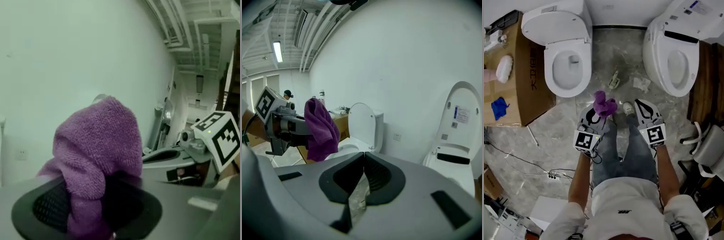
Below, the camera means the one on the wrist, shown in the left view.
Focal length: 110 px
What's farther from the viewpoint: the spot at [131, 103] or the purple cloth at [98, 164]?
1) the spot at [131, 103]
2) the purple cloth at [98, 164]
1
What's farther from the viewpoint: the spot at [57, 81] or the spot at [134, 50]?
1) the spot at [134, 50]
2) the spot at [57, 81]
1
Compute the depth of the spot at [54, 71] in camera coordinates.
1) 297 millimetres
2) 572 millimetres
2
